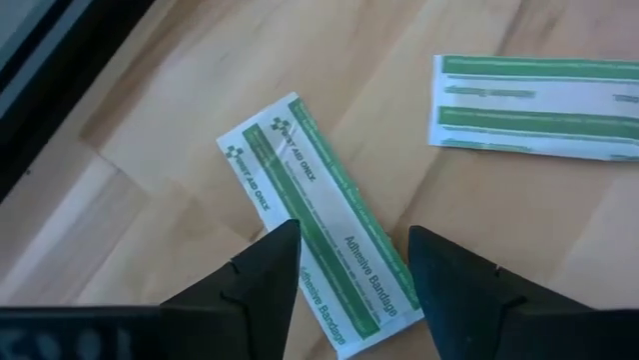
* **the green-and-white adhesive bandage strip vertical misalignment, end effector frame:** up: 0.005 m
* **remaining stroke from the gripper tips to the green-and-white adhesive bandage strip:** 0.008 m
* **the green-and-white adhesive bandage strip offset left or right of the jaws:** left: 0.013 m
